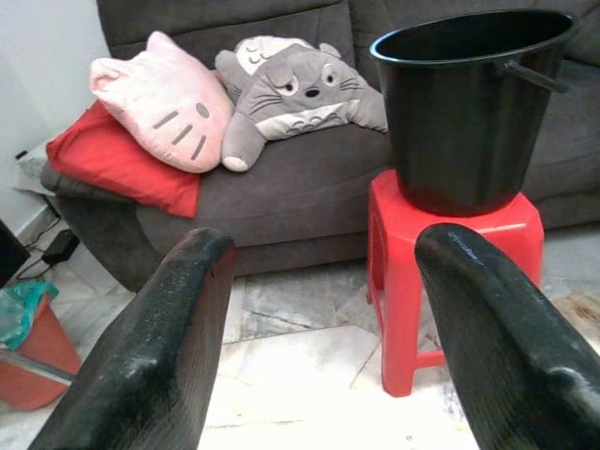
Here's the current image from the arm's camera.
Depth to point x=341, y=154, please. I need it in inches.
37.3 inches.
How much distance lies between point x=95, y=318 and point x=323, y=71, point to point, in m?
1.044 meters.
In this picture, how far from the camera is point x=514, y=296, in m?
0.066 meters.
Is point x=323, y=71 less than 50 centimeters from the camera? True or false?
False.
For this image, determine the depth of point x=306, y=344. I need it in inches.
39.5 inches.
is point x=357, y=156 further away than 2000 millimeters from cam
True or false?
False.
